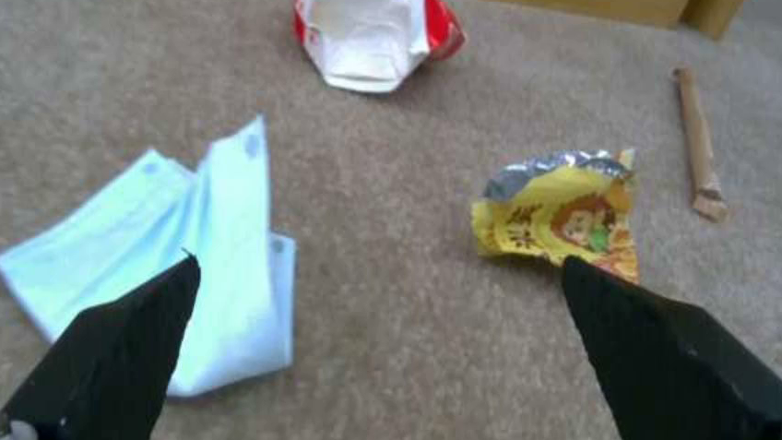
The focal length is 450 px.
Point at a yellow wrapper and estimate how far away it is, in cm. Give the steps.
Position in the image: (562, 214)
Opposite edges: (471, 220), (630, 215)
Apparent size = √((630 - 471)² + (220 - 215)²) = 159 px
True size ≈ 9.3 cm
Depth = focal length × true size / apparent size = 450 × 9.3 / 159 = 26.3 cm
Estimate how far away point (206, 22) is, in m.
0.419
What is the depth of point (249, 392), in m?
0.214
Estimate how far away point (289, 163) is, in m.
0.316
